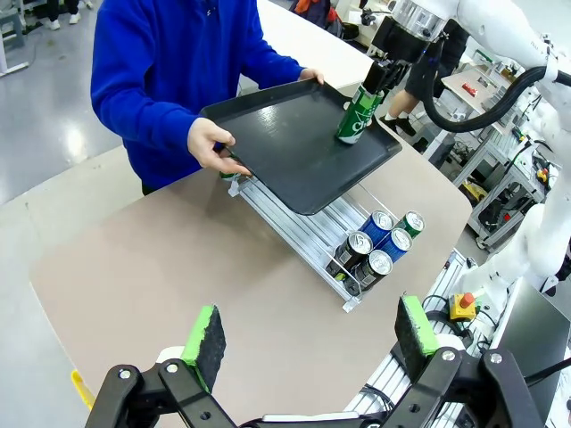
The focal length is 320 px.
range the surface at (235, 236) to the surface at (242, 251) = 0.038 metres
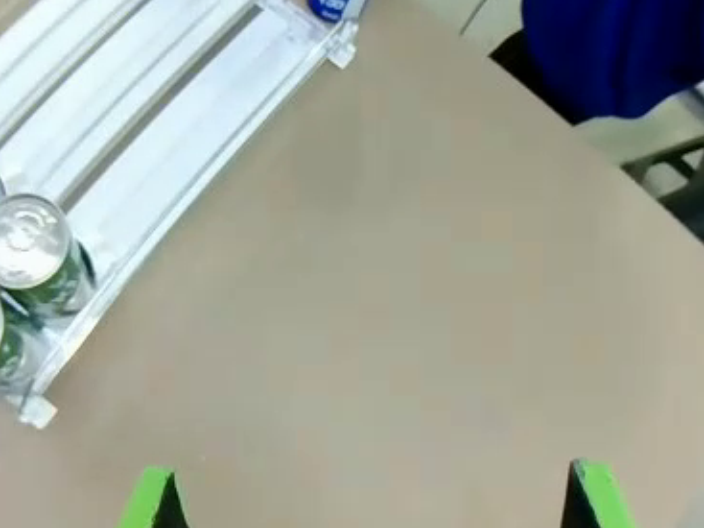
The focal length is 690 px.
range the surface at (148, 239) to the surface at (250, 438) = 0.158 metres
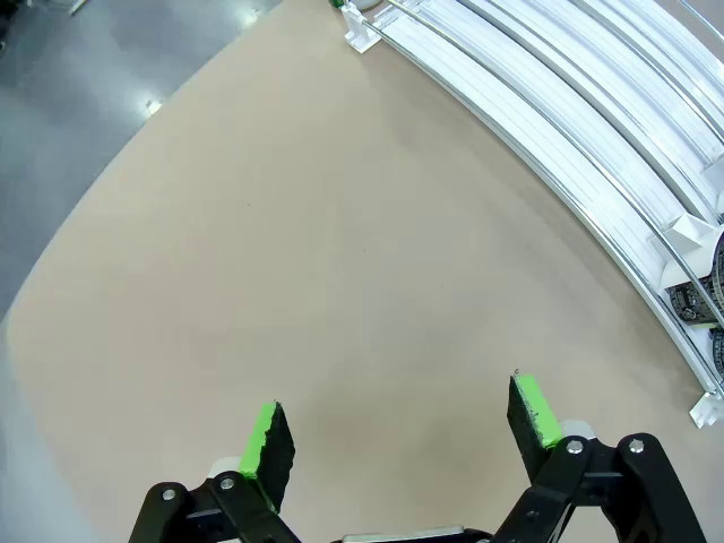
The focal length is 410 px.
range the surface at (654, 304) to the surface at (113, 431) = 0.414 metres
